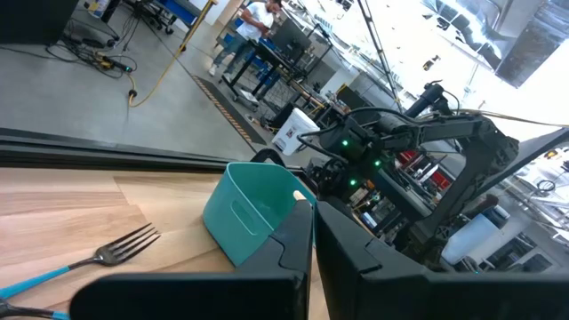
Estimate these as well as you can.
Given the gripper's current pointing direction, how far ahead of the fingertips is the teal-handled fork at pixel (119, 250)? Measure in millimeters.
~118 mm
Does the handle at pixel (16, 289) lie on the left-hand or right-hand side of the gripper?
left
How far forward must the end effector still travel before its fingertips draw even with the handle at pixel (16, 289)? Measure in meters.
~0.050 m
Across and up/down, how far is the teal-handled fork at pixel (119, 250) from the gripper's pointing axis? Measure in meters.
0.162 m to the left / 0.107 m down
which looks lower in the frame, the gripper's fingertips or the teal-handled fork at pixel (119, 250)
the teal-handled fork at pixel (119, 250)
